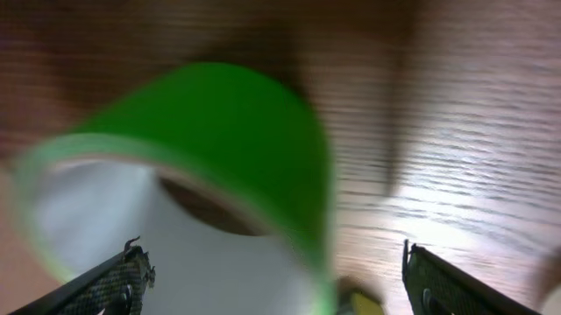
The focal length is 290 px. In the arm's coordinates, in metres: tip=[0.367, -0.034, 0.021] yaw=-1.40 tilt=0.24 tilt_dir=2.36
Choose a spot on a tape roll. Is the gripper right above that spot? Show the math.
Tape roll: pixel (215, 131)
Spot straight below the gripper: (292, 200)
Offset right in the picture ≈ -0.013 m
Offset up in the picture ≈ 0.051 m
Picture right, in the arm's axes = (cos(yaw), sin(yaw)) = (cos(-1.40), sin(-1.40)) = (0.170, -0.985)
Picture up, in the arm's axes = (-sin(yaw), cos(yaw)) = (0.985, 0.170)
Move = offset right × picture right + offset up × picture up = -0.013 × (0.170, -0.985) + 0.051 × (0.985, 0.170) = (0.048, 0.021) m
Goal = tip + move = (0.367, -0.034) + (0.048, 0.021) = (0.415, -0.013) m
Distance to move = √(0.048² + 0.021²) = 0.052 m
Lined up (within 0.02 m)? 0.052 ≥ 0.02, so no
